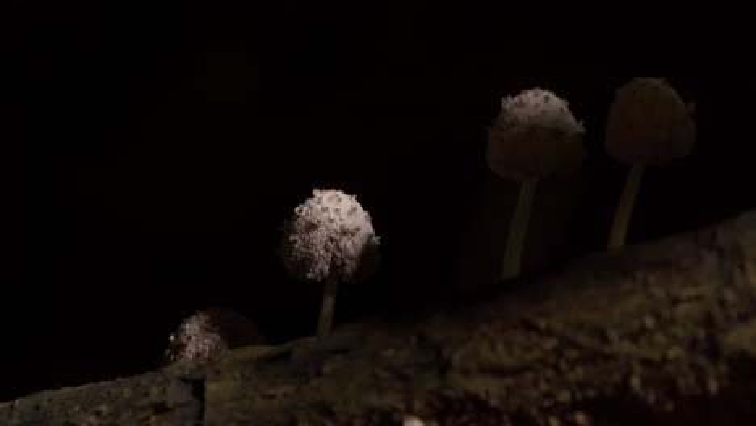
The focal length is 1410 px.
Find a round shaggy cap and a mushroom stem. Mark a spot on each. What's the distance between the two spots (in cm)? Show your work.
Round shaggy cap: pixel (210, 334), depth: about 17.2 cm
Mushroom stem: pixel (519, 229), depth: about 16.1 cm
Gap across the image: about 3.9 cm
Depth gap = 17.2 - 16.1 = 1.1 cm
Distance = sqrt(gap across the image^2 + depth gap^2) = sqrt(3.9^2 + 1.1^2) = 4.1 cm
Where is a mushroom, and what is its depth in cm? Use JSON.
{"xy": [532, 155], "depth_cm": 15.1}
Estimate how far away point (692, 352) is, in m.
0.126
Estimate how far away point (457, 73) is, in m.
0.222
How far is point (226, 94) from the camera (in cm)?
23.0
